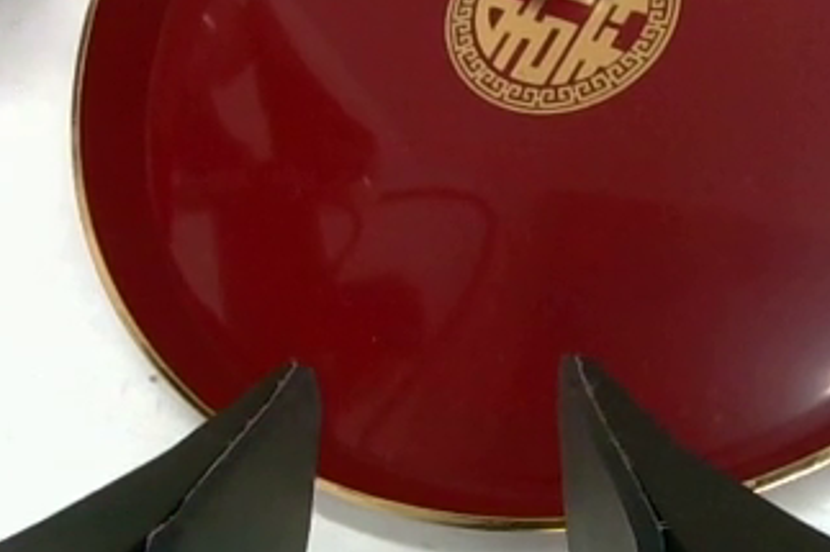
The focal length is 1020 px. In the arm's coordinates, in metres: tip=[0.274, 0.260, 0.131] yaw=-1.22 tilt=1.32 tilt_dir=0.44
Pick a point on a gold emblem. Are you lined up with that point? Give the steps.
Gold emblem: at (564, 11)
Spot straight below the gripper: (597, 512)
Offset right in the image ≈ 0.000 m
Offset up in the image ≈ 0.143 m
Image right, in the arm's axes = (cos(yaw), sin(yaw)) = (cos(-1.22), sin(-1.22)) = (0.344, -0.939)
Image up, in the arm's axes = (-sin(yaw), cos(yaw)) = (0.939, 0.344)
Move = offset right × image right + offset up × image up = 0.000 × (0.344, -0.939) + 0.143 × (0.939, 0.344) = (0.134, 0.049) m
New position = tip + move = (0.274, 0.260) + (0.134, 0.049) = (0.408, 0.309) m
Distance to move = √(0.134² + 0.049²) = 0.143 m
Lined up (within 0.02 m)? 0.143 ≥ 0.02, so no
